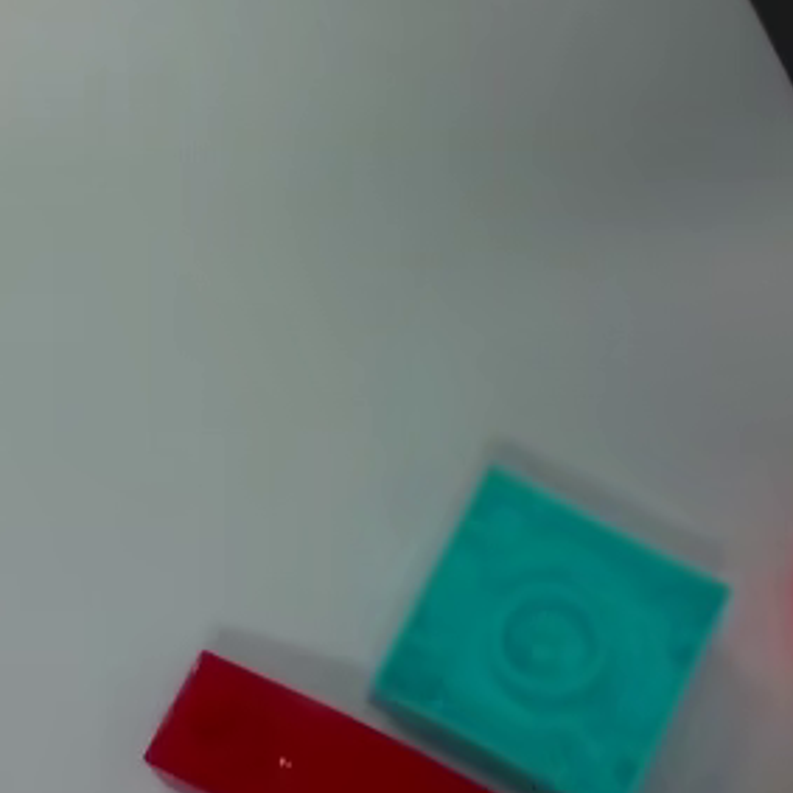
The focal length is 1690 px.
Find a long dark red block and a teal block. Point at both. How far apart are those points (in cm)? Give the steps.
Long dark red block: pixel (270, 752), depth ≈ 19.4 cm
Teal block: pixel (545, 654), depth ≈ 19.8 cm
Difference in the image plane ≈ 3.4 cm
Depth difference = 19.8 − 19.4 = 0.4 cm
Distance = √(difference in the image plane² + depth difference²) = √(3.4² + 0.4²) = 3.4 cm
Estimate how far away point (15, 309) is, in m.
0.226
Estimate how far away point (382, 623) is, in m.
0.209
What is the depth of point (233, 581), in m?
0.211
